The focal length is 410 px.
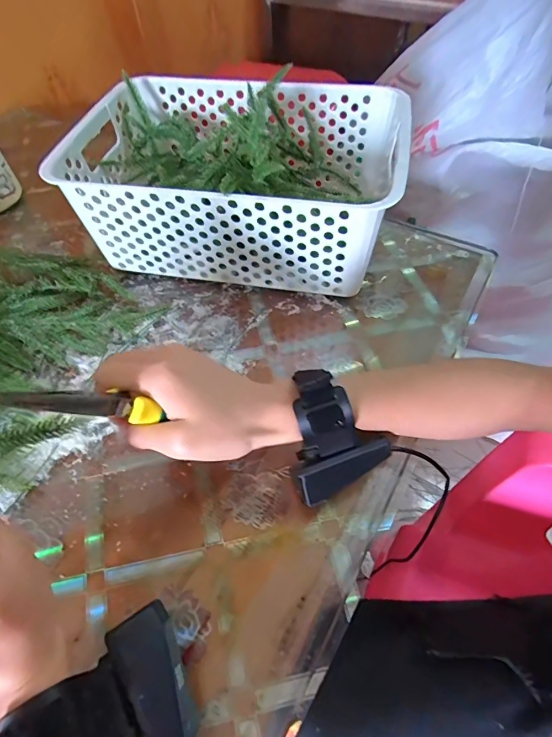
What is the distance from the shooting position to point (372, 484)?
309 mm

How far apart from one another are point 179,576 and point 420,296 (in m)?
0.329

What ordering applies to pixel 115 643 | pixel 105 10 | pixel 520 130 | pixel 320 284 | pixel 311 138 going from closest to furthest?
pixel 115 643
pixel 320 284
pixel 311 138
pixel 520 130
pixel 105 10

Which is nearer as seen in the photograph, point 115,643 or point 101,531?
point 115,643

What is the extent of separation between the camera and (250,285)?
1.355ft

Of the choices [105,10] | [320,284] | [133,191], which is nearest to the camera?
[133,191]

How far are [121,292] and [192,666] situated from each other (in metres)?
0.330

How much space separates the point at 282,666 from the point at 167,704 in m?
0.073

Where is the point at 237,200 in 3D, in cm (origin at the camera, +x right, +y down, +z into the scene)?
(-3.1, -13.3, 32.2)

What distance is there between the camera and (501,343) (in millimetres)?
824

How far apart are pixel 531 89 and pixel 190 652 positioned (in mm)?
795

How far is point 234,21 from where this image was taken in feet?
3.103

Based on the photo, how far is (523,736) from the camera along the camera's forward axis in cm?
28.1

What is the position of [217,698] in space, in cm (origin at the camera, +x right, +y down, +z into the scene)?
(-3.5, 19.6, 24.2)

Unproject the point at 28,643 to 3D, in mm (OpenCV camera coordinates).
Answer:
(-116, 129, 191)

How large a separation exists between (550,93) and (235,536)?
858 mm

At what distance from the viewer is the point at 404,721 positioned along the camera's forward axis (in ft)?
0.919

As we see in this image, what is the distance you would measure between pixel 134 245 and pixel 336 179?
21.8cm

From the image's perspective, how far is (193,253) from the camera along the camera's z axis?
0.391 metres

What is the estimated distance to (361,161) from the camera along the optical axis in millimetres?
462

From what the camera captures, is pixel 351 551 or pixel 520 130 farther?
pixel 520 130

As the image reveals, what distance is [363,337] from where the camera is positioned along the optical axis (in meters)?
0.383

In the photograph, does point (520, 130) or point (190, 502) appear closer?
point (190, 502)
